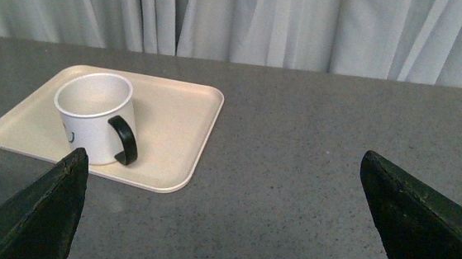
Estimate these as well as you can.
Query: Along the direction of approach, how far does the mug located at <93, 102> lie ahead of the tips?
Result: Along the tool axis, the mug located at <93, 102> sits beyond the tool tip by 0.309 m.
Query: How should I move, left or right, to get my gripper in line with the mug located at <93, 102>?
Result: In this image, the mug located at <93, 102> sits on the gripper's left.
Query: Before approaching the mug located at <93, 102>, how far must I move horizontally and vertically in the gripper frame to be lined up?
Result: To line the gripper up with the mug located at <93, 102> in its own frame, it should move 0.154 m to the left and 0.181 m down.
